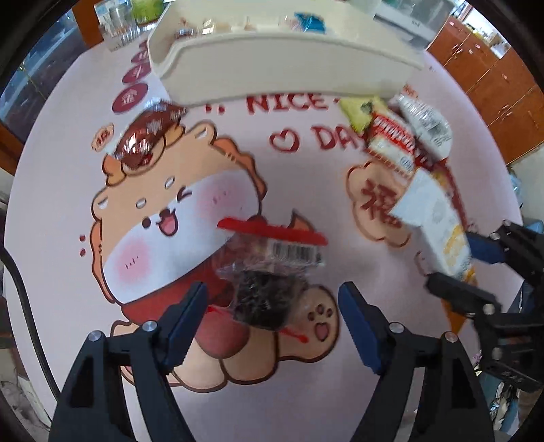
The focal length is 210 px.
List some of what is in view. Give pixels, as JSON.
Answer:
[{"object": "cartoon-printed pink tablecloth", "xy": [61, 211]}, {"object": "clear snack packet", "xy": [268, 272]}]

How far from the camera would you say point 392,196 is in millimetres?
186

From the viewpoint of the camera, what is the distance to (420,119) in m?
0.173

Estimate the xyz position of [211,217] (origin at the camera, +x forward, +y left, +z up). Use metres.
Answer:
(0.162, 0.047, 0.011)

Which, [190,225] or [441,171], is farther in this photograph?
[441,171]

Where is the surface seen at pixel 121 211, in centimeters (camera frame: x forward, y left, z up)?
(15.4, 13.5, 1.7)

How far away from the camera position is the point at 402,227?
7.06 inches

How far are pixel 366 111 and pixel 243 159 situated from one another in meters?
0.147

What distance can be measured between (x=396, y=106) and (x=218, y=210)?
0.936 feet

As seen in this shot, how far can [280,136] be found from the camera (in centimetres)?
18.6

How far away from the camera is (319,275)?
0.161m

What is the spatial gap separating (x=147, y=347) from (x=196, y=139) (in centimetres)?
17.8

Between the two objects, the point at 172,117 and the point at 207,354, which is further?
the point at 172,117

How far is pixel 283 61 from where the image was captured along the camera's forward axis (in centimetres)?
14.9

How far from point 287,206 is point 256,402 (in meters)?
0.170

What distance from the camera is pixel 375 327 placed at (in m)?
0.069

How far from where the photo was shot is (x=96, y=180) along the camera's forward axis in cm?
15.7

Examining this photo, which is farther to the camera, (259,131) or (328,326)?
(259,131)
